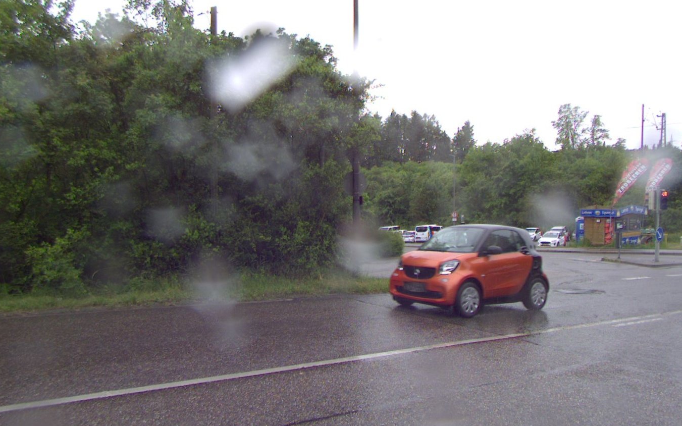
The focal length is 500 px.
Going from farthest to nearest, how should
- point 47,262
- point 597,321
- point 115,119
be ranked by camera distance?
1. point 115,119
2. point 47,262
3. point 597,321

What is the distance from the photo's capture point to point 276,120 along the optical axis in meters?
10.3

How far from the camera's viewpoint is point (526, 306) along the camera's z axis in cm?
919

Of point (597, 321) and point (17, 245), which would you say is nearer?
point (597, 321)

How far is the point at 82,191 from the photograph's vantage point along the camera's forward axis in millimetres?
9844

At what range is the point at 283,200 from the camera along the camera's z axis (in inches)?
460

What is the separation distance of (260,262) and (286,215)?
1.20 meters

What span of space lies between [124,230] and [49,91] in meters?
3.19

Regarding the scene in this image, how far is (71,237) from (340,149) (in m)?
6.18

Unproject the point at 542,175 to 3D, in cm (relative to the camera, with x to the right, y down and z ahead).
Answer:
(2503, -441, 6381)

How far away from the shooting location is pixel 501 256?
890 cm

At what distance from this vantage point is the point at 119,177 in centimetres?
982

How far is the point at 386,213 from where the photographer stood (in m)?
77.6

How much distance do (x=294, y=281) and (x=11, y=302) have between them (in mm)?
5341

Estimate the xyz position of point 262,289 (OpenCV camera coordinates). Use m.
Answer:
(-1.56, 1.46, 9.75)

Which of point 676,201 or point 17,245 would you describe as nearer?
point 17,245

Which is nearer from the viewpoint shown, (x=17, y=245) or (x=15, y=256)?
(x=17, y=245)

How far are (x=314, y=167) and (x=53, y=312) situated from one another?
5.69m

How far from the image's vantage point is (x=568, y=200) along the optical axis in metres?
62.0

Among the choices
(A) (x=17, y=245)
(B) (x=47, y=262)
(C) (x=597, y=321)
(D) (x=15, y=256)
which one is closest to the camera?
(C) (x=597, y=321)

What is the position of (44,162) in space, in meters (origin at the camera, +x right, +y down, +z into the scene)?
(-5.96, -0.98, 9.67)

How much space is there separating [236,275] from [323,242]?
11.4 ft

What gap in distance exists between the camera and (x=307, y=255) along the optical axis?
11.4 m
